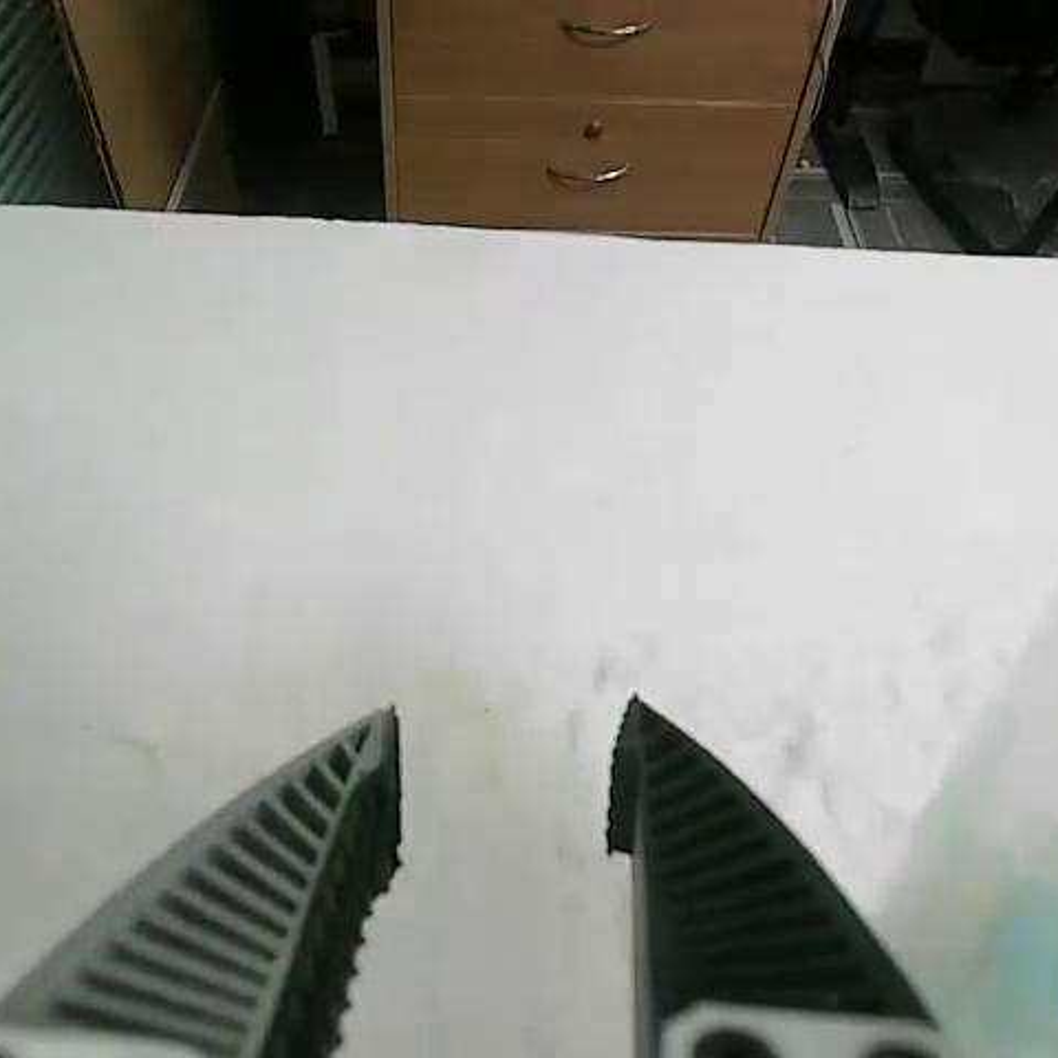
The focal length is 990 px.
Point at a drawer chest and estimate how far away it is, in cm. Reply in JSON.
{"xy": [594, 115], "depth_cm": 127.5}
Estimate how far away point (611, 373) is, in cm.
44.8
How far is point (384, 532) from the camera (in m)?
0.39
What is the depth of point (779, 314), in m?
0.47
